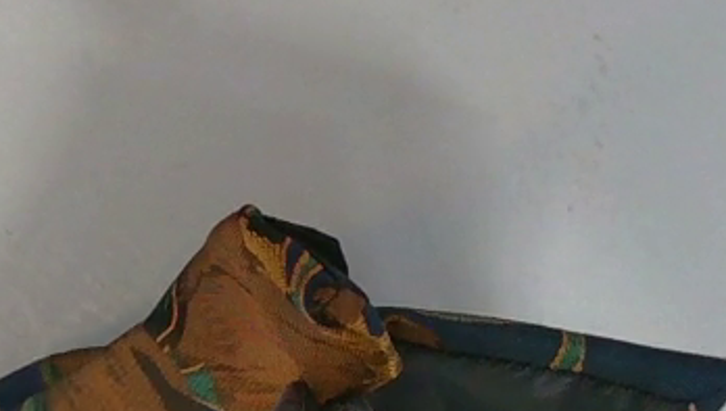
Looking at this photo, what's the depth of the spot at pixel (524,82)?
20.7 centimetres
Looking at this photo, what's the depth of the spot at pixel (597,382)?
14.2 centimetres
Looking at this photo, what's the depth of the spot at pixel (518,266)?
21.3 centimetres
